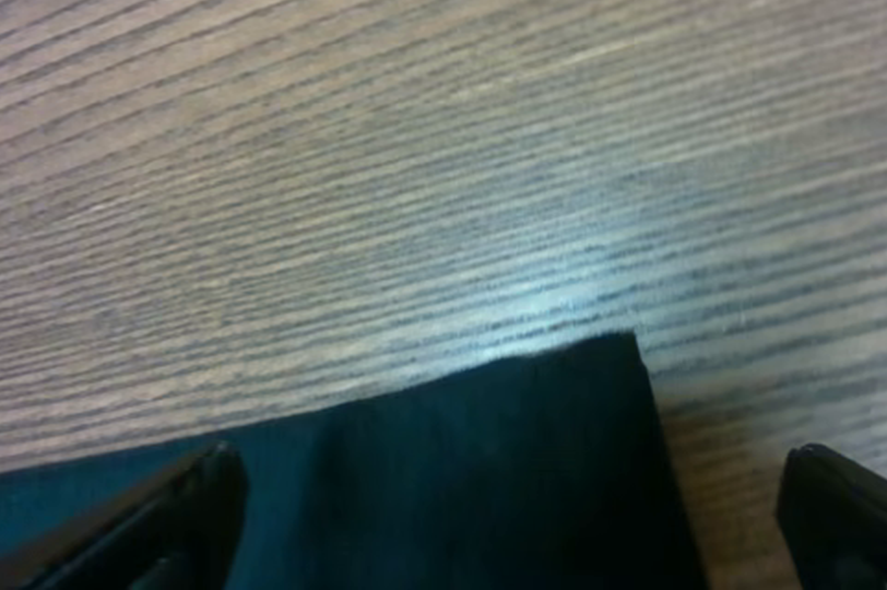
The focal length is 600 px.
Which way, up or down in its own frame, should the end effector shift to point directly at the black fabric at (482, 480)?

down

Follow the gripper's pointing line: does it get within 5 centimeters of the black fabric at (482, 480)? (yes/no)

yes

